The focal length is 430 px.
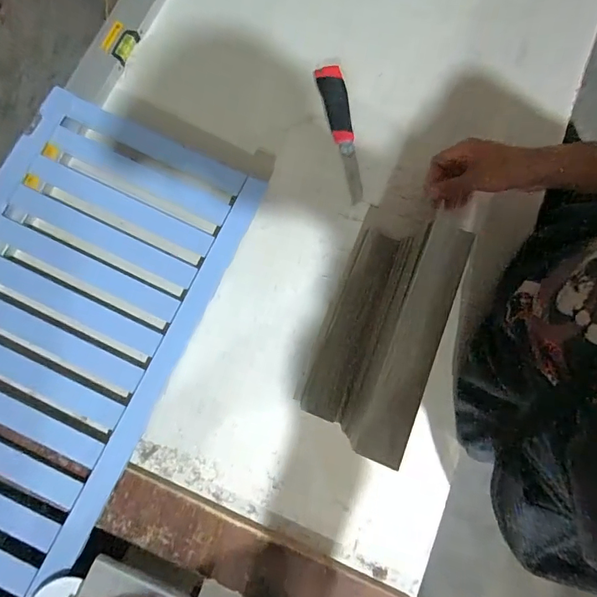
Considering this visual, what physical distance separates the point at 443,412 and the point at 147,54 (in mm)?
646

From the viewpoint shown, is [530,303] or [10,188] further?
[10,188]

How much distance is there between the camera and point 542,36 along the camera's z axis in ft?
2.12

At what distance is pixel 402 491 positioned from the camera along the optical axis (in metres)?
0.58

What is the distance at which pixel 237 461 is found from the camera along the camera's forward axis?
22.69 inches

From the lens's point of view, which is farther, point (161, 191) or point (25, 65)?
point (25, 65)

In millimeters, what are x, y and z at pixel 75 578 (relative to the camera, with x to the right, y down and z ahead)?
(-242, 297, 518)

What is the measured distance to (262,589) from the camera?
55.3 centimetres

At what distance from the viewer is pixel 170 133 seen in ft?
2.00

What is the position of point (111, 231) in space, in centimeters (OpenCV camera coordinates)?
(-25.0, -9.4, 56.7)

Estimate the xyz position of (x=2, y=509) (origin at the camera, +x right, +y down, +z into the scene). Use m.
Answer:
(-0.341, 0.236, 0.539)

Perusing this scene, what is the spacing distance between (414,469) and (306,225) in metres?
0.35

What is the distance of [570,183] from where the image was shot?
456 millimetres

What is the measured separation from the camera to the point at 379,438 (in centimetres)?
43.1

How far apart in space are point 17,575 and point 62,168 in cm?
48.1

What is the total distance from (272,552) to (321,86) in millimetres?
614

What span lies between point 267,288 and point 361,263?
131 millimetres

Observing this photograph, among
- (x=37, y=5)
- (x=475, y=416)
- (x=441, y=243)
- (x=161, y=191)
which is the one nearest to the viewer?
(x=441, y=243)

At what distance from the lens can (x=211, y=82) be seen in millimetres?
596

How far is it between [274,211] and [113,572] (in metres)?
0.45

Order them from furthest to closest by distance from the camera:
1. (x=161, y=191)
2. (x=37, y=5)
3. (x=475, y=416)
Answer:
(x=37, y=5)
(x=161, y=191)
(x=475, y=416)

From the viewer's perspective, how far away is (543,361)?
1.335ft

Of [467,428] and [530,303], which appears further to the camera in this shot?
[467,428]
